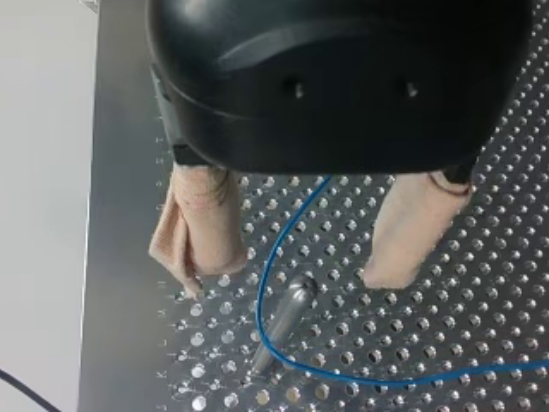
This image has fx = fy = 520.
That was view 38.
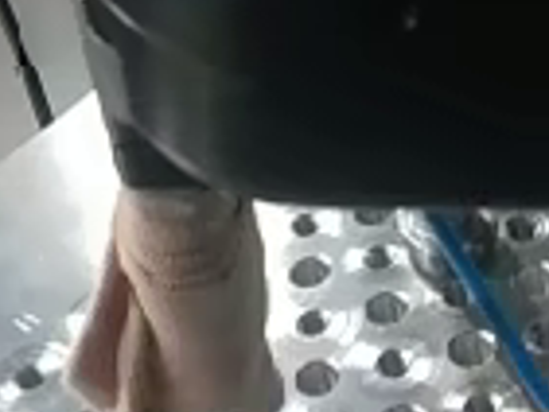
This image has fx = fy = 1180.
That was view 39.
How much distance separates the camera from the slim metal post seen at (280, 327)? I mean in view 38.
238 millimeters
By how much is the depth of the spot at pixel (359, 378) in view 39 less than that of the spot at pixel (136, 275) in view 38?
149 millimeters
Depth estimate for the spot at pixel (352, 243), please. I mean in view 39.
237 millimeters
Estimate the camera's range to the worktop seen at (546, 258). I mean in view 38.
411 millimeters
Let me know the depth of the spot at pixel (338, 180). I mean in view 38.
418 millimeters
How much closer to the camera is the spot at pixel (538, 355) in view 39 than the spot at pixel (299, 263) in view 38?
178 millimeters
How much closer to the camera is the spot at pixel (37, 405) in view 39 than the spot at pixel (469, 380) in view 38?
129 millimeters
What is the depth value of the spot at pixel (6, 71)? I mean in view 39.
1656 millimeters
